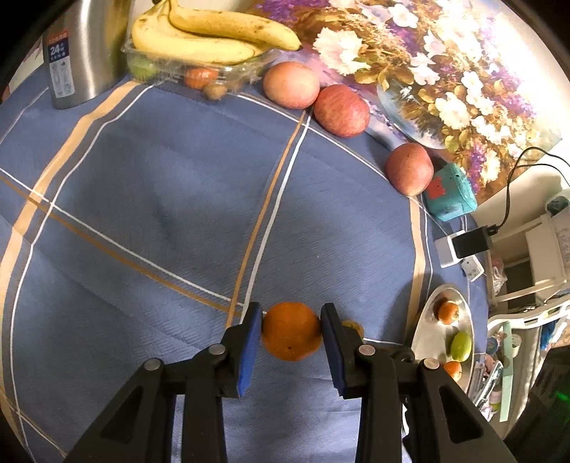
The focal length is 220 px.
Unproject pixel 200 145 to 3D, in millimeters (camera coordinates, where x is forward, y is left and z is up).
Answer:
(178, 84, 100)

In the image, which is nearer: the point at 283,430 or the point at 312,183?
the point at 283,430

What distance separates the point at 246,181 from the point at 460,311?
37.2 cm

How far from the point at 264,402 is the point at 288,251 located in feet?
0.426

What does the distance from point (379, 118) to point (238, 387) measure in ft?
1.248

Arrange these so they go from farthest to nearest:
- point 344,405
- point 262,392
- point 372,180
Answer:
point 372,180 → point 344,405 → point 262,392

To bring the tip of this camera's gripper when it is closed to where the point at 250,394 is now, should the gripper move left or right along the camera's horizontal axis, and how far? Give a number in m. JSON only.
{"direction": "left", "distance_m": 0.029}

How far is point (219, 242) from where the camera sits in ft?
0.539

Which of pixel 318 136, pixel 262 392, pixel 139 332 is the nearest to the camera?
pixel 139 332

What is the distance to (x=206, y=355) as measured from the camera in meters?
0.071

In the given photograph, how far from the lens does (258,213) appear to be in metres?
0.185

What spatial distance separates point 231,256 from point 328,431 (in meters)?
0.186

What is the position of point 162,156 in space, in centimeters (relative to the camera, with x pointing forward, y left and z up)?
(16.0, 11.3, 8.4)

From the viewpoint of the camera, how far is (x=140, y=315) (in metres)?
0.124

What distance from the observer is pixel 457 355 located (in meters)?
0.242

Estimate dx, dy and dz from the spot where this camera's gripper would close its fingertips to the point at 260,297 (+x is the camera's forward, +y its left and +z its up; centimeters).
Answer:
(3.6, 2.2, -0.2)

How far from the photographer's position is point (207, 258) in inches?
6.19

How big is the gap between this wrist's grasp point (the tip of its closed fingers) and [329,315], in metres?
0.035

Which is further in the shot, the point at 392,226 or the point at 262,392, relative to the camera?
the point at 392,226

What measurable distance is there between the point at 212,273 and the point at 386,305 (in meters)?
0.182

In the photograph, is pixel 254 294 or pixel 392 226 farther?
pixel 392 226

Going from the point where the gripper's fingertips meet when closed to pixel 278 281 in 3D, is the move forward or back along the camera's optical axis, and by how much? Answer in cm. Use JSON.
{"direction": "forward", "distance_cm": 4.6}

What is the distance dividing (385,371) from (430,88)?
375 mm

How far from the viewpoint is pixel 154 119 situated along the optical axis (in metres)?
0.163

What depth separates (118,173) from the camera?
0.452ft

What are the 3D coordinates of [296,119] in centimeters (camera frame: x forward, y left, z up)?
(24.3, -1.0, 16.7)

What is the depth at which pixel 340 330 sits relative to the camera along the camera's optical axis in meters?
0.090
